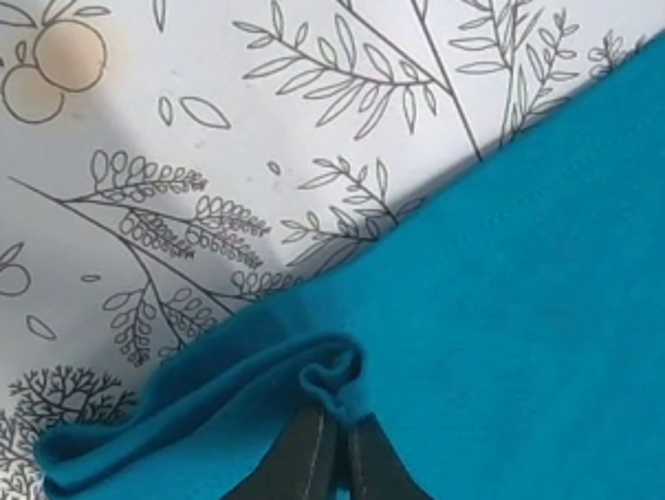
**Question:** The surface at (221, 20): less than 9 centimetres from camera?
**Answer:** nope

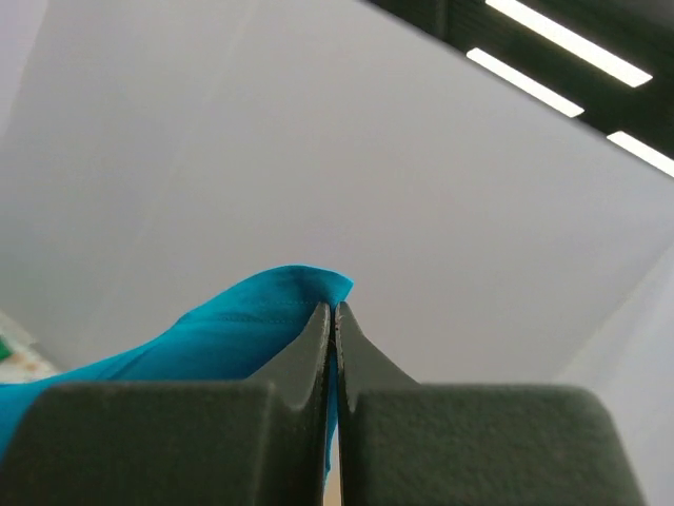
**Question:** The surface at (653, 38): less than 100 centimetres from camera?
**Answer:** nope

